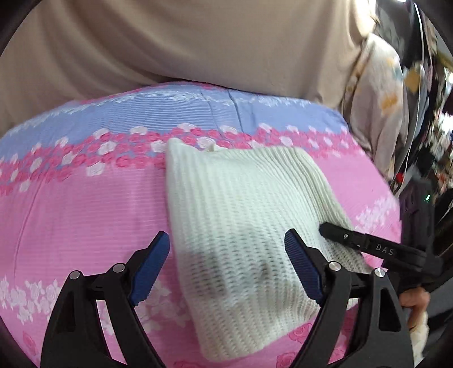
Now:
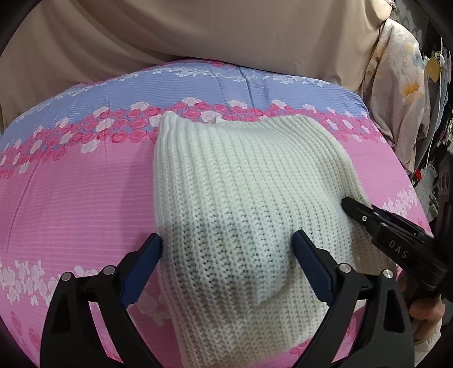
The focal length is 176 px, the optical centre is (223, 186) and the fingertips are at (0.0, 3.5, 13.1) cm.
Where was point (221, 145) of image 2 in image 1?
[221, 174]
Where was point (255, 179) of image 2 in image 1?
[250, 206]
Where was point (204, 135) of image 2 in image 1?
[206, 165]
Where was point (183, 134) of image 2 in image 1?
[190, 163]
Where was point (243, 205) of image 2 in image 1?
[241, 227]
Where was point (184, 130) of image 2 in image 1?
[190, 160]
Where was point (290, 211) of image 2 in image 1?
[277, 231]
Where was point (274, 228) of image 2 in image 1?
[266, 243]
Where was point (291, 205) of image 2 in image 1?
[278, 227]
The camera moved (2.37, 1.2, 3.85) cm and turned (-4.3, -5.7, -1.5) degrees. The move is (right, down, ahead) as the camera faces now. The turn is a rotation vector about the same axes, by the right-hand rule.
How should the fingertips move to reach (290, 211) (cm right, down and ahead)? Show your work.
Same point in image 1: (277, 231)
Lens distortion: small
Without the rotation = (277, 231) rotated by (4.3, 5.7, 1.5) degrees = (295, 220)
Disparity in y = 220 - 211 = 9 px, too small to triangulate
Depth by eye: about 12.9 cm
Right of the camera: about 5.2 cm
Down from the camera: about 1.9 cm
Offset = (right, down, depth) - fingertips = (5.2, 1.9, 12.9) - (0.0, 3.5, 13.1) = (5.2, -1.6, -0.2) cm
Between the fingers? no
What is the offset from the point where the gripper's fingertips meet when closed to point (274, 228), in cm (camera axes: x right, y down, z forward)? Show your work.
Same point in image 1: (266, 243)
Lens distortion: too large to triangulate
Depth by eye: about 11.9 cm
Right of the camera: about 3.7 cm
Down from the camera: about 3.0 cm
Offset = (right, down, depth) - fingertips = (3.7, 3.0, 11.9) - (0.0, 3.5, 13.1) = (3.7, -0.5, -1.2) cm
Between the fingers? maybe
